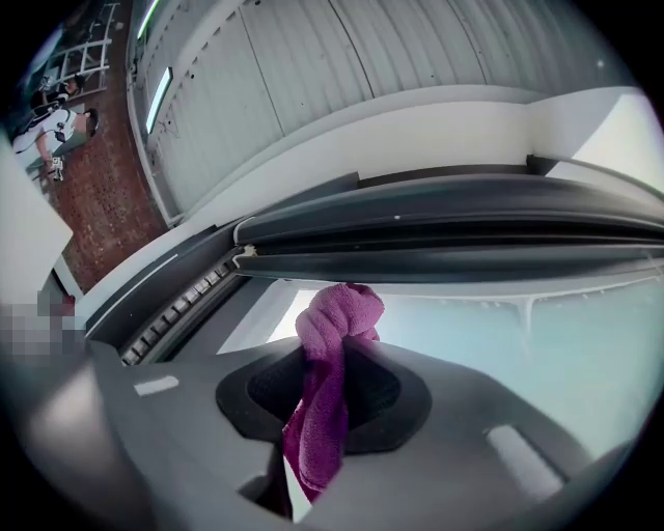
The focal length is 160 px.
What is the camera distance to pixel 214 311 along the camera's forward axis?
0.140 meters

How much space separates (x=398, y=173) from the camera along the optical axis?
733mm

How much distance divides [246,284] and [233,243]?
0.065 m

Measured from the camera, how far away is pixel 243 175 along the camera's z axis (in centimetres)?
130.9

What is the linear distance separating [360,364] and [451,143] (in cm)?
97.0

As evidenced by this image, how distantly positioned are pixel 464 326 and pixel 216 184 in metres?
2.673

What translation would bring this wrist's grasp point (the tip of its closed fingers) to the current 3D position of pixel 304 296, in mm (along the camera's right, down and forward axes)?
(-32, -2, 112)

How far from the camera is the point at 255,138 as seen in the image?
1245 millimetres

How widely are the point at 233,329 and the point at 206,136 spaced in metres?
2.565

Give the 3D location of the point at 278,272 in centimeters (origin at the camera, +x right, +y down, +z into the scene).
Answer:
(-5.4, 1.2, 15.2)

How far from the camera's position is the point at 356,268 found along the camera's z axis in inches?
4.75

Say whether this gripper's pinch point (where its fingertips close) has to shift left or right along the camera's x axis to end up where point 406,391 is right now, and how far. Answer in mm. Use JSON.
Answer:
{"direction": "right", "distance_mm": 36}

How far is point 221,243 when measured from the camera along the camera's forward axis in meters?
0.183

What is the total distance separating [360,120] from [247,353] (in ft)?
3.327

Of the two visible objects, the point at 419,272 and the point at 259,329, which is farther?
the point at 259,329

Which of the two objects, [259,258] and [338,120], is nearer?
[259,258]

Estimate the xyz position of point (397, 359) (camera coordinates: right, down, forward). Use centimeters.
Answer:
(3.3, 5.0, 6.9)

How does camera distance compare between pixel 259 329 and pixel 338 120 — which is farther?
pixel 338 120

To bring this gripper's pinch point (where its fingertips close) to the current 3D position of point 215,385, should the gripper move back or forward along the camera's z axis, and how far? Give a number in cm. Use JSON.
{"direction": "back", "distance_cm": 6.4}

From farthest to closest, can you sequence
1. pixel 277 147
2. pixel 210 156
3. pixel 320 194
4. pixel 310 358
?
pixel 210 156 > pixel 277 147 > pixel 320 194 > pixel 310 358

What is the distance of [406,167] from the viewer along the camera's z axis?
0.718m

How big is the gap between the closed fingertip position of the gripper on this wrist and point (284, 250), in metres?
0.096

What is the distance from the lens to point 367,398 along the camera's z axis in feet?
0.242

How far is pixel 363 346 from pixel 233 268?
17.1 cm

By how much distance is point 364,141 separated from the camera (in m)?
0.727

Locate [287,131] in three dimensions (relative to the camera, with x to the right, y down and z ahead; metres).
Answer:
(-0.388, -1.130, 1.123)

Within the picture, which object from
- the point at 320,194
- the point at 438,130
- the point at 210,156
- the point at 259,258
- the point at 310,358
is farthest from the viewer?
the point at 210,156
